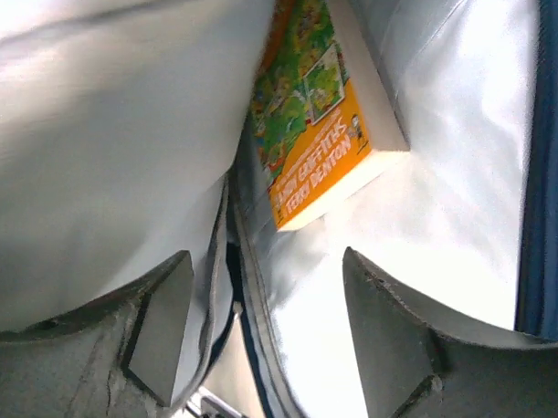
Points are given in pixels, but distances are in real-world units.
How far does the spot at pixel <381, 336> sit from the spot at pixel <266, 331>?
Around 8.5 in.

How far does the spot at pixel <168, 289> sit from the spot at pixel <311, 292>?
Around 6.3 in.

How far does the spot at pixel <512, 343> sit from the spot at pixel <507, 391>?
Around 0.5 in.

